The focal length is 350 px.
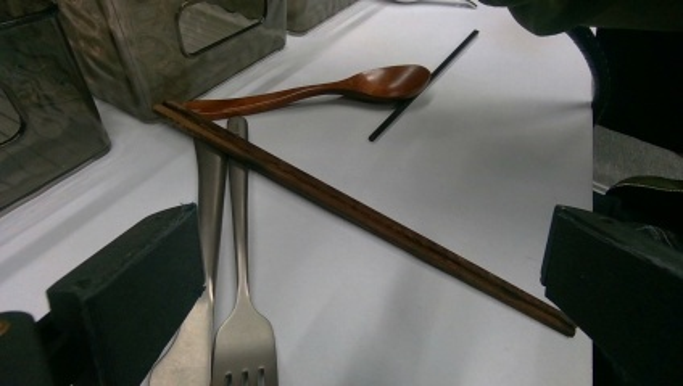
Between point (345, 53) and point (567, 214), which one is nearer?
point (567, 214)

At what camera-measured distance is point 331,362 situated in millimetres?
139

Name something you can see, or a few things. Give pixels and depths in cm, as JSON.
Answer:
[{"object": "metal fork", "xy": [240, 336], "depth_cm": 13.9}, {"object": "wooden spoon", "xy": [355, 86], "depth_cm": 25.5}]

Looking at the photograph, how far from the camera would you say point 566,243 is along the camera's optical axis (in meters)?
0.081

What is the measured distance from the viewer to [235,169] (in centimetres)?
19.5

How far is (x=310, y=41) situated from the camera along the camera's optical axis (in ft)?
1.057

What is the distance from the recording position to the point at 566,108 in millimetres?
299

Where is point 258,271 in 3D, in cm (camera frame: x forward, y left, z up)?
(16.2, 3.8, -3.6)

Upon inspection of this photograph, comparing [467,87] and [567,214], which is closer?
[567,214]

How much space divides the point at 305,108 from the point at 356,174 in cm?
7.1

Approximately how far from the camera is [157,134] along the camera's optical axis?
0.213 m

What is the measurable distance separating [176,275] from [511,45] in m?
0.414

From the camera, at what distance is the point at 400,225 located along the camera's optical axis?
18.0 cm

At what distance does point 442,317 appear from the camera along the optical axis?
15.8cm

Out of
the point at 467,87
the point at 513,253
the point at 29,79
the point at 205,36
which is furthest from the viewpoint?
the point at 467,87

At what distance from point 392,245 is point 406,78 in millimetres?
143

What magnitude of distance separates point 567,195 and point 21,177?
304 millimetres

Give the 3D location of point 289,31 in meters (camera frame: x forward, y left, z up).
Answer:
(0.328, 0.049, 0.152)
